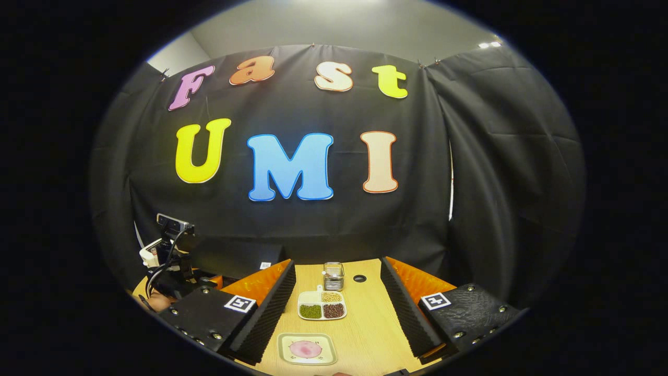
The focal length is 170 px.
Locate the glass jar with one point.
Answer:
(334, 275)

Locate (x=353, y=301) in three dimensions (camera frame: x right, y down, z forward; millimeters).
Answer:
(66, 436, 464)

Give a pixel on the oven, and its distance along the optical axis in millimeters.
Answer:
[235,256], 430 millimeters

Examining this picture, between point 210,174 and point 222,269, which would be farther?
point 210,174

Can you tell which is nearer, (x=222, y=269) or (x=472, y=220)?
(x=222, y=269)

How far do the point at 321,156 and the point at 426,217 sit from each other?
582mm

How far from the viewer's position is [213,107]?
19.76 inches

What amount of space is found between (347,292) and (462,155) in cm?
82.3

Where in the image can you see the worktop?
[365,324]

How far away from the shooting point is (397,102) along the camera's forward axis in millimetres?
648

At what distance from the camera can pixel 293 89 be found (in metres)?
0.569

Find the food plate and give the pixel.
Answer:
(307, 349)

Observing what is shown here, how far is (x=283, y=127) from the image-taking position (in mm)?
586

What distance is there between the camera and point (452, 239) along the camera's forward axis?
2.186ft

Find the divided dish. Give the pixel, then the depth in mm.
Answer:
(322, 305), 429 mm

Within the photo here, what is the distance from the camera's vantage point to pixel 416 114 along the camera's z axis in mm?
660

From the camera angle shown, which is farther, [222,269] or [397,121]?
[397,121]

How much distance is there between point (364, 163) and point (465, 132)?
1.764 ft

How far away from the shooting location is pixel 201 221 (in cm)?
55.5

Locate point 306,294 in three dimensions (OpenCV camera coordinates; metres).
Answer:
(-0.101, 0.416, 0.484)

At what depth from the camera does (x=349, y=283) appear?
0.572 metres

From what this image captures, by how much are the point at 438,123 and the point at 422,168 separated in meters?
0.288
